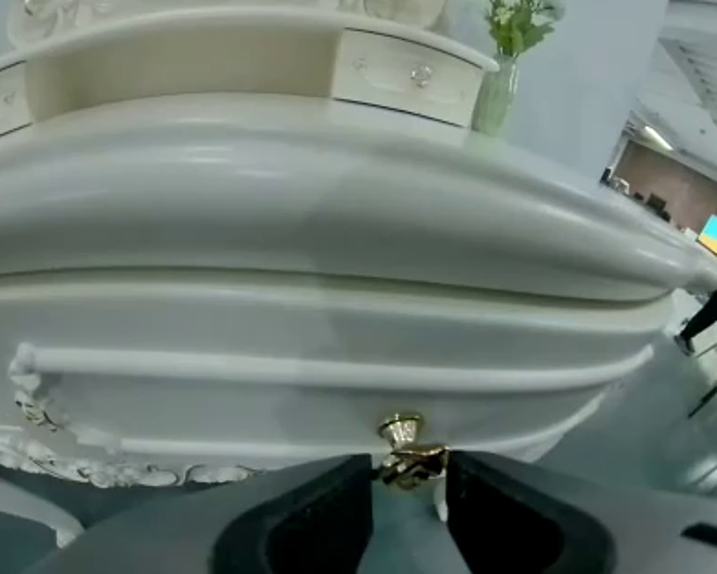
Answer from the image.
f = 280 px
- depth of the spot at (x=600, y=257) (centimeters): 6.5
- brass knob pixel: (x=404, y=433)
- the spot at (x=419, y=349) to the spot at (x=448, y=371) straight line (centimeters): 1.6
